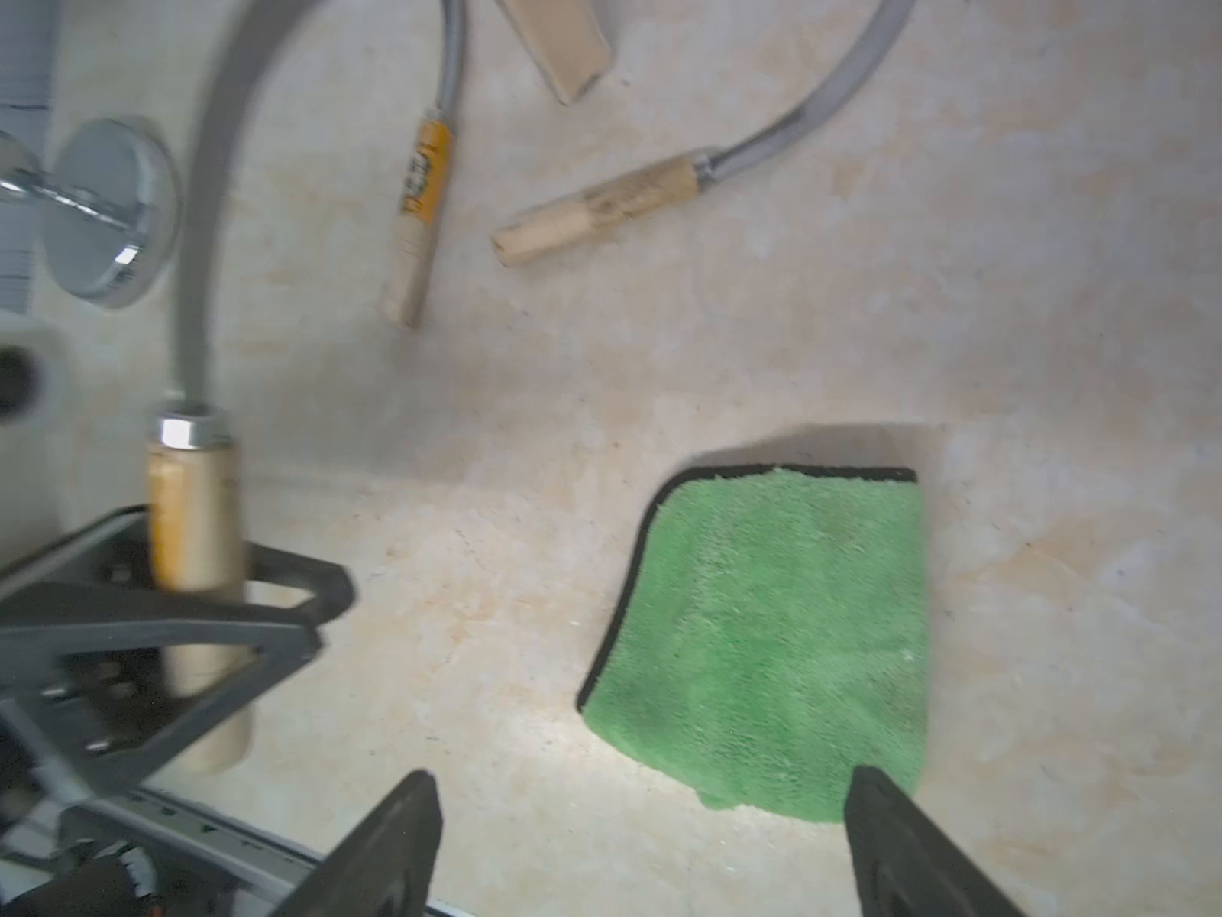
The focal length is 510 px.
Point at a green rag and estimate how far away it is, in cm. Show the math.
Location: (754, 685)
Opposite edges: (606, 637), (927, 647)
Apparent size = sqrt((927 - 606)**2 + (647 - 637)**2) = 321 px
Actual size ~ 15.1 cm
Distance = focal length * actual size / apparent size = 510 * 15.1 / 321 = 24.0 cm
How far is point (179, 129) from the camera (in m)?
0.444
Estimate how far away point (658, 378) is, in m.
0.299
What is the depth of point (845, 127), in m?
0.270
